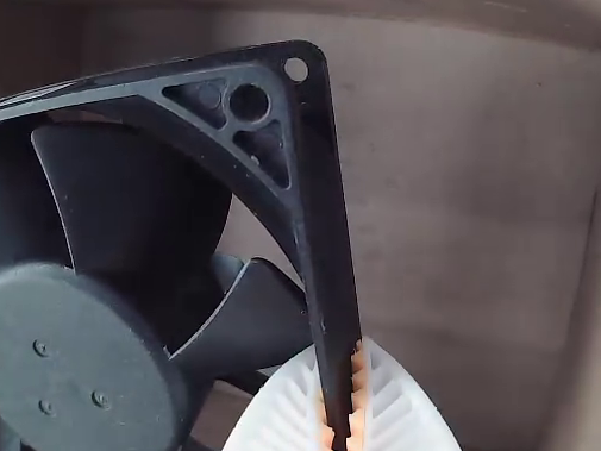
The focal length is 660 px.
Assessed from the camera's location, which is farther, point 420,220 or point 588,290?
point 420,220

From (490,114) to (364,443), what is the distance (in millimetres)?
93

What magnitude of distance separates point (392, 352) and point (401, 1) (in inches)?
3.89

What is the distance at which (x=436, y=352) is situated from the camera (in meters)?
0.180

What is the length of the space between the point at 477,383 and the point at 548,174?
63mm

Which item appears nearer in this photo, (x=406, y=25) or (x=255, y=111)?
(x=255, y=111)

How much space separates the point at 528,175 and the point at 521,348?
0.048 m

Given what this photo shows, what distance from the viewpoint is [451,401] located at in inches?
7.12

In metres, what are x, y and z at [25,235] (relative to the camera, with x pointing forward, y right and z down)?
(0.126, -0.058, 0.002)

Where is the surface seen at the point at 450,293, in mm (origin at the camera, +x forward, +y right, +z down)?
(175, 41, 18)

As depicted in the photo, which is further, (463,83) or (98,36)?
(98,36)

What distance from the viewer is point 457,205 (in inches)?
6.67

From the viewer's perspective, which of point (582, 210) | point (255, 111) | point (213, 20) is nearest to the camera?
point (255, 111)

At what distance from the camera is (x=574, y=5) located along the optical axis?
0.097m

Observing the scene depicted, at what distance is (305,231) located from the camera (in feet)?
0.351

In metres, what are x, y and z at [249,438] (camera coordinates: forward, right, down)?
(0.112, -0.009, 0.038)

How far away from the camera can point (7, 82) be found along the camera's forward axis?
0.163 meters

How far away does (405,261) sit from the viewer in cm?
17.7

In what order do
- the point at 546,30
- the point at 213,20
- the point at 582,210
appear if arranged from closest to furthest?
the point at 546,30 → the point at 582,210 → the point at 213,20

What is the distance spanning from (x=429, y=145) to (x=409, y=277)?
0.037 meters

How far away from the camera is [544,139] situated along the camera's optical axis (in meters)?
0.159

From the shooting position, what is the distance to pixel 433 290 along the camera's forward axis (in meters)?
0.176

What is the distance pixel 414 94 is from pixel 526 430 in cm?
10.1
